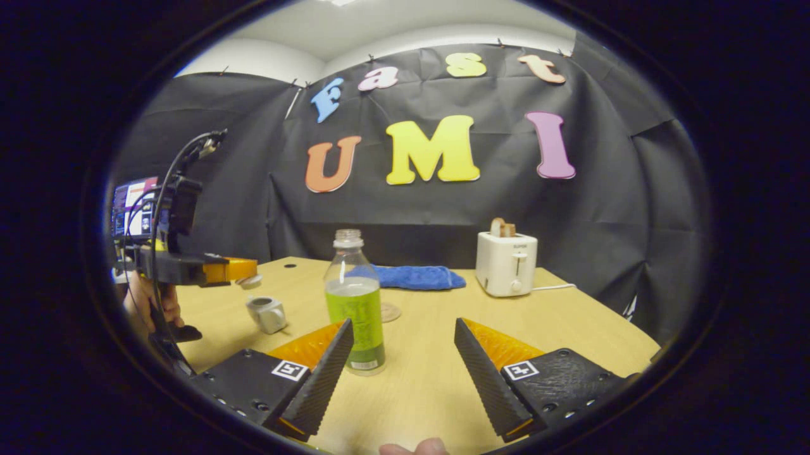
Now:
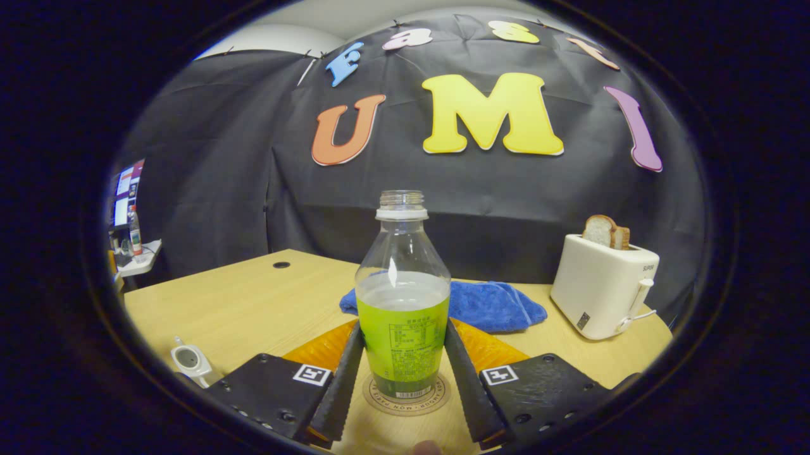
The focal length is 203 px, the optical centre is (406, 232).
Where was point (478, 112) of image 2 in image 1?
[423, 153]
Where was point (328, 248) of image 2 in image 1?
[321, 253]
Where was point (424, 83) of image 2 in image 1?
[387, 129]
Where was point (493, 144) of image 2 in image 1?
[432, 176]
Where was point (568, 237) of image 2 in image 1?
[479, 234]
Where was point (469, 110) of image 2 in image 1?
[416, 152]
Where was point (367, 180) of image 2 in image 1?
[349, 203]
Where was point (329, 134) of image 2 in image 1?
[319, 167]
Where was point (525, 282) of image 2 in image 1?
[463, 268]
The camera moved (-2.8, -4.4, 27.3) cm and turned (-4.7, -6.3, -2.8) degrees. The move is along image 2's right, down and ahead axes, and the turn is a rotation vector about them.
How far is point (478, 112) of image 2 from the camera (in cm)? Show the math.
Match in image 1: (423, 153)
Lens distortion: too large to triangulate
Depth by eye ~ 42.7 cm
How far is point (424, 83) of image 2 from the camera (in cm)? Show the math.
Match in image 1: (387, 129)
Lens distortion: too large to triangulate
Depth by eye ~ 48.5 cm
